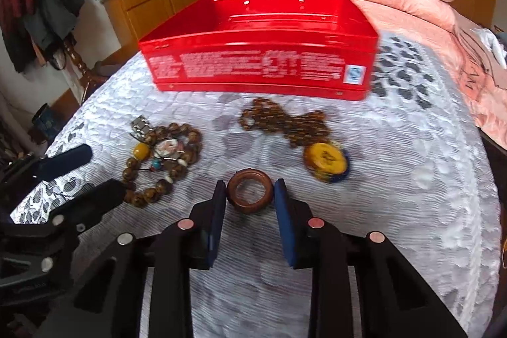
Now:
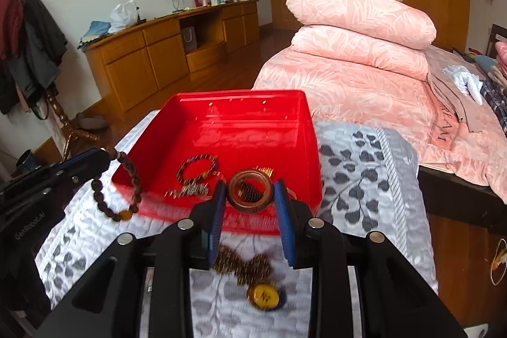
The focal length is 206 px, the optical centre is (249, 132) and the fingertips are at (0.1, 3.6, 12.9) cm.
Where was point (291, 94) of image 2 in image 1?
out of view
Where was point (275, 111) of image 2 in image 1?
[312, 11]
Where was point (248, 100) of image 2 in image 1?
out of view
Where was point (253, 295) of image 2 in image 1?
[312, 155]
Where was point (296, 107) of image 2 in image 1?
[334, 8]
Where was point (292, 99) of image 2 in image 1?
out of view
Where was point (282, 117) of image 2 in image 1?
[320, 17]
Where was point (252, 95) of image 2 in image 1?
out of view
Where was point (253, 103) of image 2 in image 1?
[290, 1]
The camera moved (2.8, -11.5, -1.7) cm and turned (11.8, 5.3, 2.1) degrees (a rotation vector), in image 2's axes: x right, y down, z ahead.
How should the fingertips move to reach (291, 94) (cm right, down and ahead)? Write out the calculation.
Match in image 1: out of view, so can't triangulate
Depth by eye: about 34.7 cm
Right of the camera: about 7.1 cm
Down from the camera: about -6.7 cm
From the fingertips = (right, down, depth) - fingertips = (7.1, -6.7, 34.7) - (0.1, 3.6, 12.9) = (7.0, -10.3, 21.8) cm
Would the fingertips close on that exact spot? no
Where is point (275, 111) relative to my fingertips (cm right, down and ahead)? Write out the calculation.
Match in image 1: (312, 11)
Lens distortion: too large to triangulate
Depth by eye: about 37.3 cm
Right of the camera = (x - centre x) * depth / focal length = (275 - 249) * 37.3 / 206 = 4.7 cm
Down from the camera = (y - centre y) * depth / focal length = (111 - 132) * 37.3 / 206 = -3.8 cm
From the fingertips = (right, down, depth) - fingertips = (4.7, -3.8, 37.3) - (0.1, 3.6, 12.9) = (4.6, -7.4, 24.4) cm
Would the fingertips close on that exact spot? no
